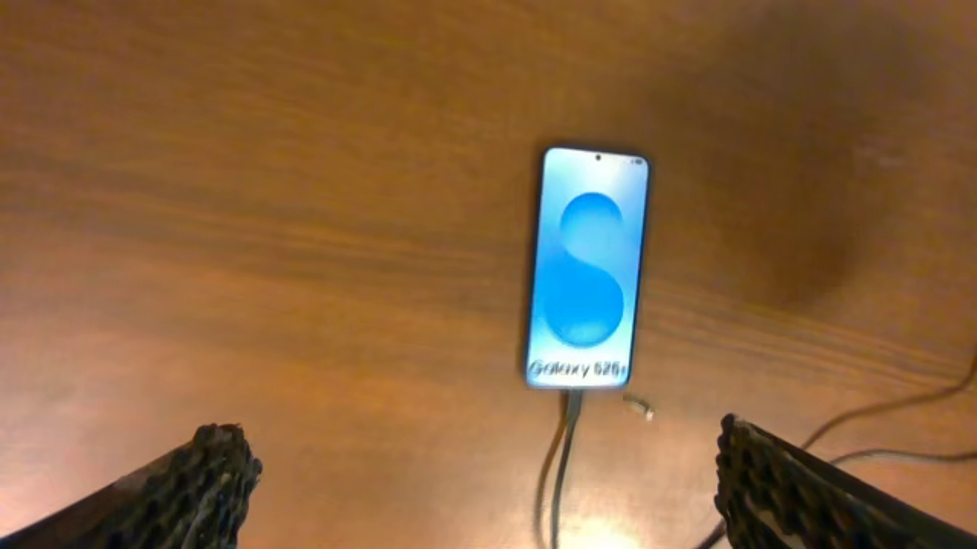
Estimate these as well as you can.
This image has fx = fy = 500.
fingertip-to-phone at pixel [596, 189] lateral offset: 7 cm right
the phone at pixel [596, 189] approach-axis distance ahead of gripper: 24 cm
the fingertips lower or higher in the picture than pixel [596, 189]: lower
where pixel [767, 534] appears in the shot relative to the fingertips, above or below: below
